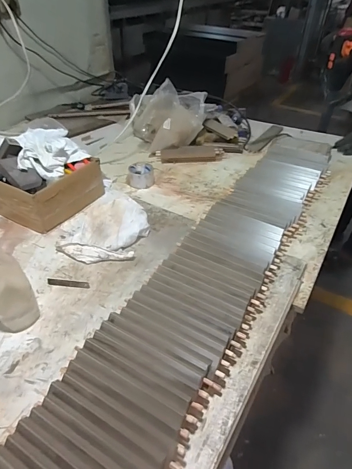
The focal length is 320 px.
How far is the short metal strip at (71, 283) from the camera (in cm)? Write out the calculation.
Edges: (47, 281), (89, 285)
Physical size ~ 9.8 cm
Size in the image = sqrt((89 - 47)**2 + (285 - 281)**2) = 42 px
Depth = focal length * physical size / size in the image = 320 * 9.8 / 42 = 74.7 cm
